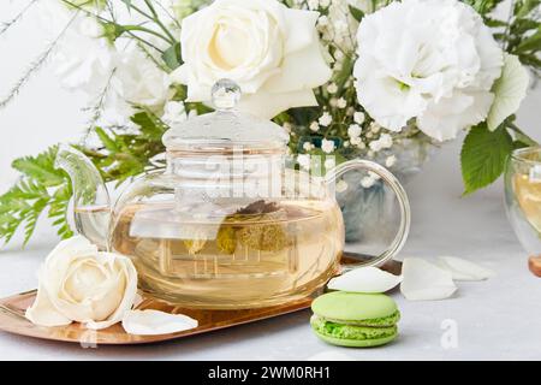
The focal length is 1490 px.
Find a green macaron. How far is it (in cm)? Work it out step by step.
Pixel: (355, 319)
Edges: (311, 317), (397, 321)
Span in pixels = √((397 − 311)² + (321 − 317)²) = 86 px
Real span ≈ 4.6 cm
Depth = focal length × real span ÷ span in pixels = 1490 × 4.6 ÷ 86 = 79.7 cm
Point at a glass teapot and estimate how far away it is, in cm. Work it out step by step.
Pixel: (225, 214)
Edges: (76, 202), (408, 229)
Span in pixels = √((408 − 76)² + (229 − 202)²) = 333 px
Real span ≈ 18.7 cm
Depth = focal length × real span ÷ span in pixels = 1490 × 18.7 ÷ 333 = 83.7 cm
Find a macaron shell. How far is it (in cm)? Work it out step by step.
Pixel: (354, 306)
Edges: (311, 306), (397, 308)
Span in pixels = √((397 − 311)² + (308 − 306)²) = 86 px
Real span ≈ 4.6 cm
Depth = focal length × real span ÷ span in pixels = 1490 × 4.6 ÷ 86 = 79.7 cm
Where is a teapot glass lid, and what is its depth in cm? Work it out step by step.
Pixel: (226, 128)
Edges: (164, 135), (281, 128)
Span in pixels = √((281 − 164)² + (135 − 128)²) = 117 px
Real span ≈ 6.7 cm
Depth = focal length × real span ÷ span in pixels = 1490 × 6.7 ÷ 117 = 85.3 cm
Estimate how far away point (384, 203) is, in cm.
106.8
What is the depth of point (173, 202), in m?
0.848
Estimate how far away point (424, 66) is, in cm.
92.7
